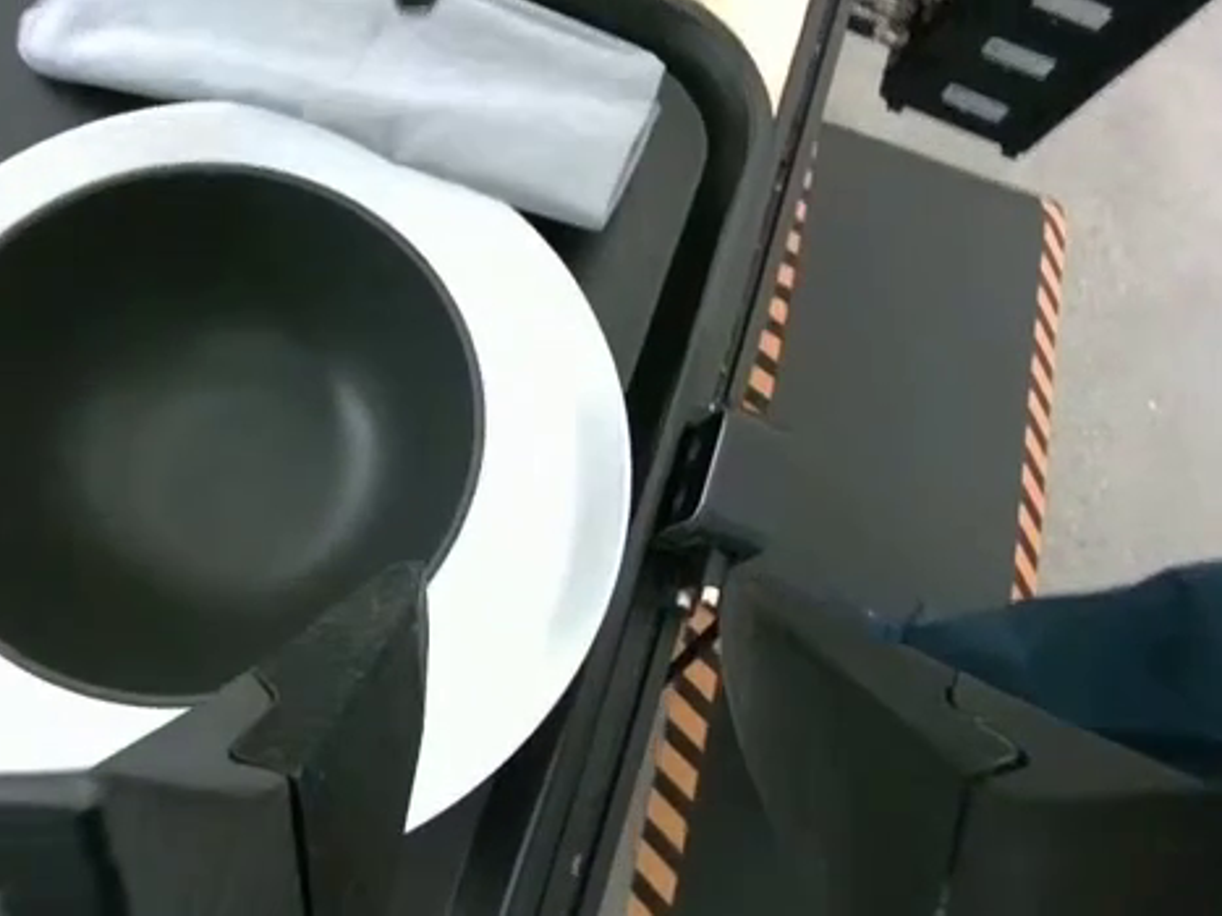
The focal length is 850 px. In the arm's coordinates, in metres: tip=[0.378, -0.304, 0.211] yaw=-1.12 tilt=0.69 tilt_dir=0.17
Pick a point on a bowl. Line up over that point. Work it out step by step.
Bowl: at (192, 422)
Spot straight below the gripper: (412, 674)
Gap right in the image ~ -0.076 m
Gap up in the image ~ 0.081 m
Image right, in the arm's axes = (cos(yaw), sin(yaw)) = (cos(-1.12), sin(-1.12)) = (0.436, -0.900)
Image up, in the arm's axes = (-sin(yaw), cos(yaw)) = (0.900, 0.436)
Move = gap right * image right + gap up * image up = -0.076 * (0.436, -0.900) + 0.081 * (0.900, 0.436) = (0.040, 0.104) m
New position = tip + move = (0.378, -0.304) + (0.040, 0.104) = (0.418, -0.200) m
Distance to move = sqrt(0.040**2 + 0.104**2) = 0.111 m
Lined up already (within 0.02 m)? 0.111 >= 0.02, so no
